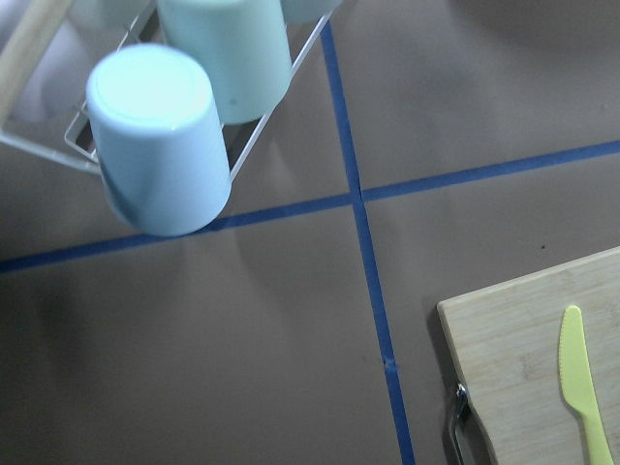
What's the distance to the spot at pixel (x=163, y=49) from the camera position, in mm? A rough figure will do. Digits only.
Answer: 222
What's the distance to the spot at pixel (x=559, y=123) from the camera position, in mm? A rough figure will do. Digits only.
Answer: 360
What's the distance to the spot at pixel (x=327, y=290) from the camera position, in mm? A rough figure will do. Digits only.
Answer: 360
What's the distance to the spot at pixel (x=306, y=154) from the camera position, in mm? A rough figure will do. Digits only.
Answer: 364
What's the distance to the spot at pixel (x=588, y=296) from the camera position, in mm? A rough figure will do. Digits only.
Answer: 343
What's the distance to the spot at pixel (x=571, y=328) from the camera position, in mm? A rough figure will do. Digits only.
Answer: 341
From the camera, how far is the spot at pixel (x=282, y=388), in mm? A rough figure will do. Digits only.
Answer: 358
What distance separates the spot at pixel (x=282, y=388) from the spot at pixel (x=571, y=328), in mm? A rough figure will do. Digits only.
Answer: 226
